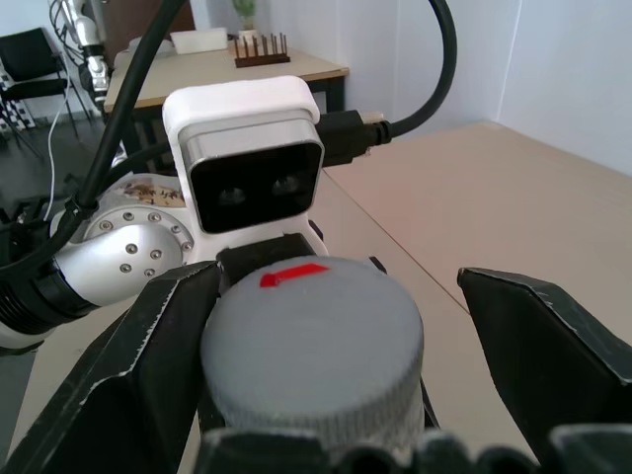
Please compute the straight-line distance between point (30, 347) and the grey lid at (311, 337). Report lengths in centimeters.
Measured point to point, point (30, 347) and the grey lid at (311, 337) are 24 centimetres apart.
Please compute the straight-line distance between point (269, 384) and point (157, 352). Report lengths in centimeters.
Measured point to point, point (269, 384) and point (157, 352) are 2 centimetres apart.
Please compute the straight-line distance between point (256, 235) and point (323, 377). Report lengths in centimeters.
Measured point to point, point (256, 235) and point (323, 377) are 8 centimetres apart.
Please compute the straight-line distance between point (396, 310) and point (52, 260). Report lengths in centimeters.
Measured point to point, point (396, 310) and point (52, 260) are 20 centimetres apart.
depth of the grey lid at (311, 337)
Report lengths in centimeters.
The grey lid at (311, 337) sits 8 centimetres from the camera.
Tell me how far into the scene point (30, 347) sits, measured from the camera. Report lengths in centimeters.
The distance from the camera to point (30, 347) is 24 centimetres.
